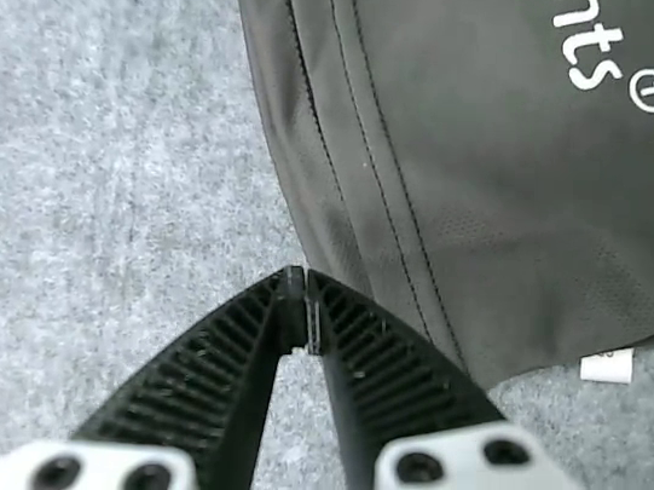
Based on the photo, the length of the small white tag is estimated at 14 millimeters.
